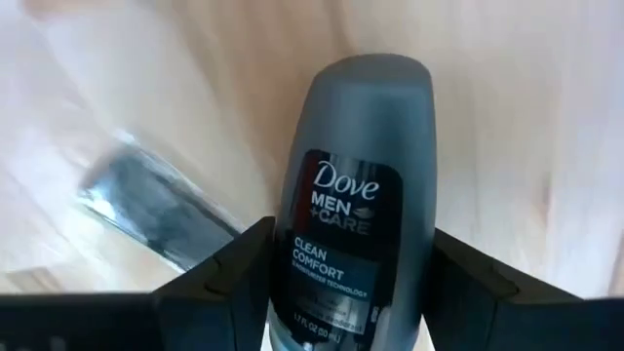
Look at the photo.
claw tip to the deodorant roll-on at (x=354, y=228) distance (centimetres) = 4
